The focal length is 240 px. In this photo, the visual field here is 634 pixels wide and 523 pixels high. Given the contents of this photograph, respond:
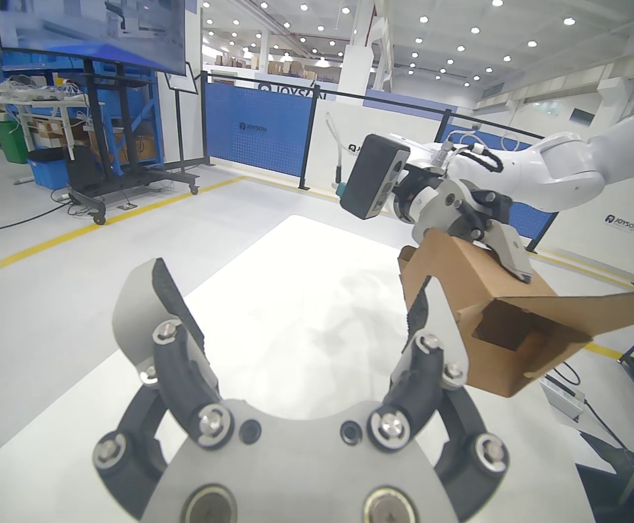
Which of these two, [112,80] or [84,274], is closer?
[84,274]

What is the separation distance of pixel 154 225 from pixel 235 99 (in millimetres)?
2224

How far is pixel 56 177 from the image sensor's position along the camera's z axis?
6.559 ft

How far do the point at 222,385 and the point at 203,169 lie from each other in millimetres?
3641

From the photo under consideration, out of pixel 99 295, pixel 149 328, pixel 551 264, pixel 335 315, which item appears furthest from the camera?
pixel 551 264

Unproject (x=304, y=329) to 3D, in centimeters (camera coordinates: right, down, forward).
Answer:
(0.3, 9.9, 37.2)

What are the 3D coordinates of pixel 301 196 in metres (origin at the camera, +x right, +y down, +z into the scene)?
(-0.016, -0.879, 3.009)

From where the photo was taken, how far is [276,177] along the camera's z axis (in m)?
3.414

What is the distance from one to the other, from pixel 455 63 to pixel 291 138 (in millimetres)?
4873

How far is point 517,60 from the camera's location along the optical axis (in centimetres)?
425.4

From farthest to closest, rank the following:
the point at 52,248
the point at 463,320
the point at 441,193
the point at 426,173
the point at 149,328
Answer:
the point at 52,248
the point at 426,173
the point at 441,193
the point at 463,320
the point at 149,328

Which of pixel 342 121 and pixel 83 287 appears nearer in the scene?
pixel 83 287

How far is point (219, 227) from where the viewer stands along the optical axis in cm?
192.8

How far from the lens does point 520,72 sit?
14.689ft

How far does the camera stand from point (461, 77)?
505.6 cm

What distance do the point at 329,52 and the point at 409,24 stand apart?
1.645 meters

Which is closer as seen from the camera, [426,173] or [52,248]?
[426,173]

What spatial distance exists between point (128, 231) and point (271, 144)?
2.174 meters

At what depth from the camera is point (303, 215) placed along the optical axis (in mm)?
2460

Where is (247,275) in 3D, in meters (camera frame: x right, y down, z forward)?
(-0.106, 0.019, 0.454)

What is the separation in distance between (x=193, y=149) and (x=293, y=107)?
1.512 m

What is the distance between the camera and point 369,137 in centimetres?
18.8

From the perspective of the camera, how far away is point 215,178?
306.5 centimetres
